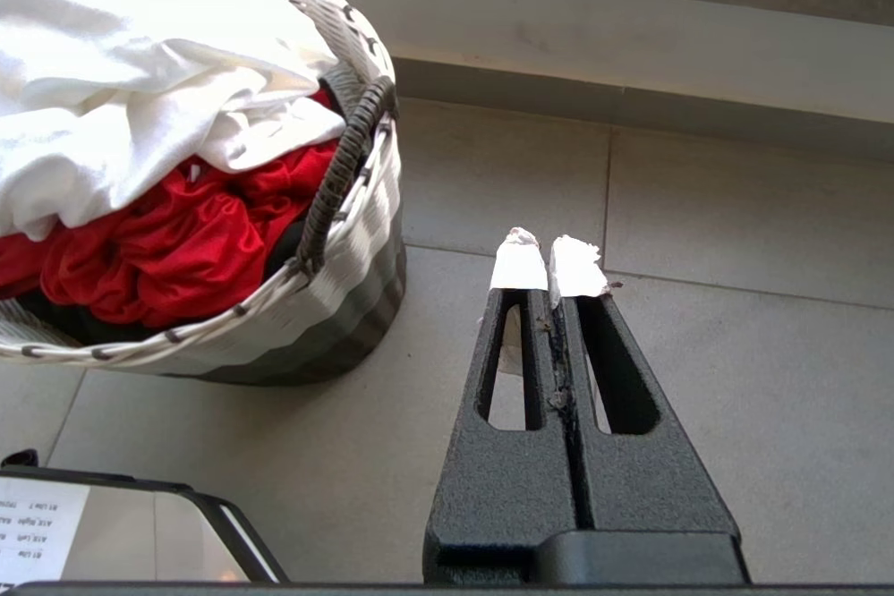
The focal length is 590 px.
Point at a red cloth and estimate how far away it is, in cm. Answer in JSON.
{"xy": [160, 263], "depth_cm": 36.0}
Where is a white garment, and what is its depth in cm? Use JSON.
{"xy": [140, 62], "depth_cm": 33.7}
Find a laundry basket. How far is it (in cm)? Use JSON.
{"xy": [300, 333], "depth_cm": 46.7}
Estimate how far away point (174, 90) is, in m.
0.353
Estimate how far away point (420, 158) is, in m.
0.820
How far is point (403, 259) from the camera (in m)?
0.662
